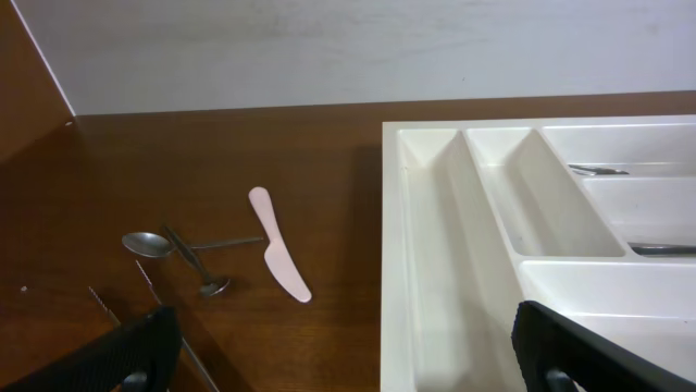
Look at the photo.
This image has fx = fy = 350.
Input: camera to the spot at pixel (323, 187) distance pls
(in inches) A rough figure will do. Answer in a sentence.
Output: The spot at pixel (323, 187) has a depth from the camera of 16 in.
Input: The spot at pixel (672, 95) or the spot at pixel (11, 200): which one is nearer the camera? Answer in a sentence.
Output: Weighing the spot at pixel (672, 95) against the spot at pixel (11, 200) for camera distance, the nearer is the spot at pixel (11, 200).
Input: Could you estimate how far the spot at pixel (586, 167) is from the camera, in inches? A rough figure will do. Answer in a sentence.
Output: In camera coordinates, the spot at pixel (586, 167) has a depth of 16 in.
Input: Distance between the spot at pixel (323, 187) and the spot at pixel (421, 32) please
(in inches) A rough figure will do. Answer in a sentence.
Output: The spot at pixel (323, 187) and the spot at pixel (421, 32) are 12 in apart.
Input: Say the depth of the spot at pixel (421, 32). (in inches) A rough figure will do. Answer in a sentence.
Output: The spot at pixel (421, 32) is at a depth of 21 in.
